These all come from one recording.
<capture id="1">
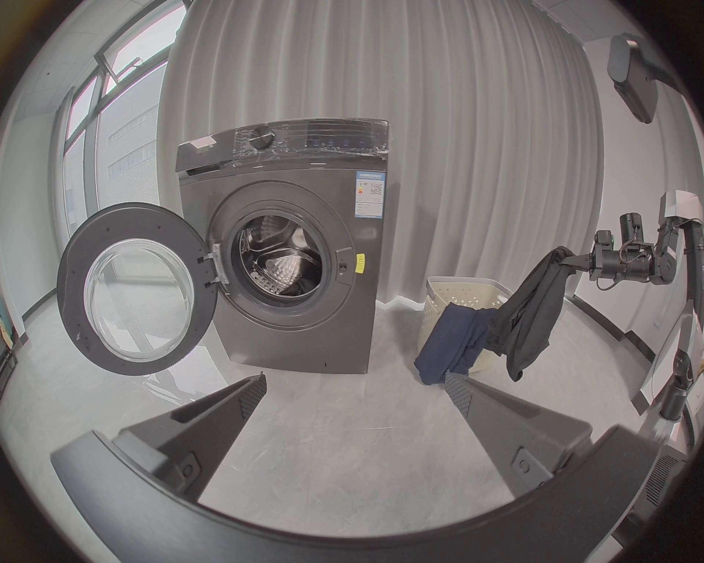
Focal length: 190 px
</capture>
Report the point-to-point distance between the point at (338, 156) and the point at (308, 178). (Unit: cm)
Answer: Roughly 8.6 cm.
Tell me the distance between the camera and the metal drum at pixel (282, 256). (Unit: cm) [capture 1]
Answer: Roughly 79.2 cm.
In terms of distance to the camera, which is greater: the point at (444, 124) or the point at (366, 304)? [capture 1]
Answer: The point at (444, 124).
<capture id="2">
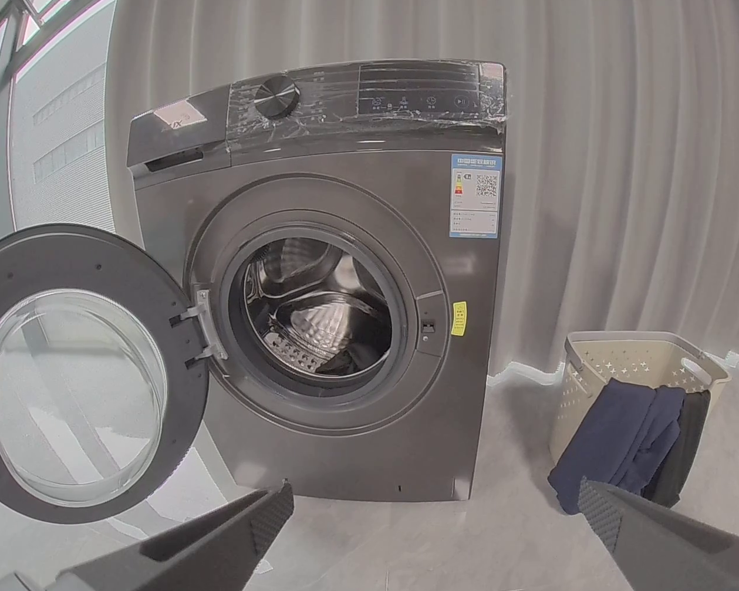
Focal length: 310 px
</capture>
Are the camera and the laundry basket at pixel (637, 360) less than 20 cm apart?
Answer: No.
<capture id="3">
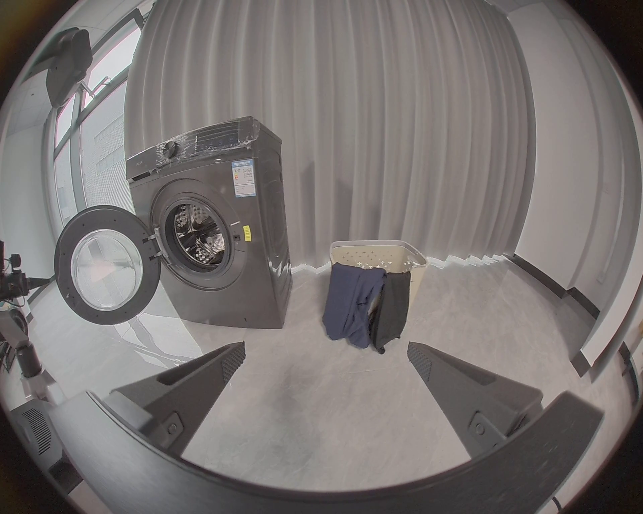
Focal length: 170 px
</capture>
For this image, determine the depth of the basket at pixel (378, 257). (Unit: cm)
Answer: Roughly 83.8 cm.
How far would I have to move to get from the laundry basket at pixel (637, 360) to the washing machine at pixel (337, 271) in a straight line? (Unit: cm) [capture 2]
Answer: Roughly 83.5 cm.
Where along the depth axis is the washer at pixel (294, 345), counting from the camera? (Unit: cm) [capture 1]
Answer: Roughly 64.0 cm.
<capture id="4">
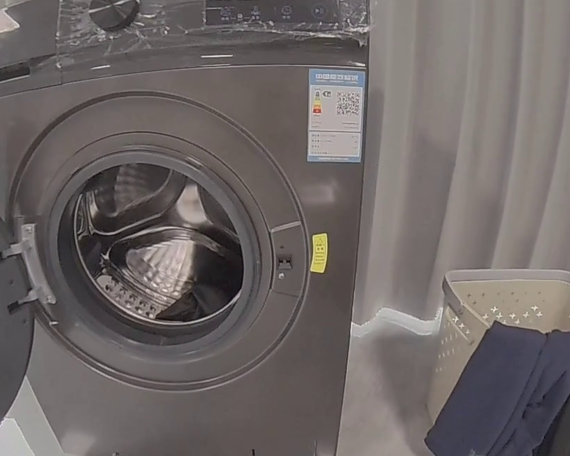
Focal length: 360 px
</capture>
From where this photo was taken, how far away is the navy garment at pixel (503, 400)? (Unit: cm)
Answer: Roughly 50.3 cm.
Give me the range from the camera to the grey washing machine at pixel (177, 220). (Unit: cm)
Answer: Roughly 76.1 cm.
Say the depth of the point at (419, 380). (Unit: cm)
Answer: Roughly 89.3 cm.
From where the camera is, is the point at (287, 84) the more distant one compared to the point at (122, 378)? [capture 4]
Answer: No.
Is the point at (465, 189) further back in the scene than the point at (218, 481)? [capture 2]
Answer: No.
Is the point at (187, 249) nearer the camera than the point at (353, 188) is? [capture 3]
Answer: Yes.
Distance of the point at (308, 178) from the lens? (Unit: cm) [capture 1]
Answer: Roughly 40.8 cm.
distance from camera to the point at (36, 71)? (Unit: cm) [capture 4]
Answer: Roughly 39.9 cm.
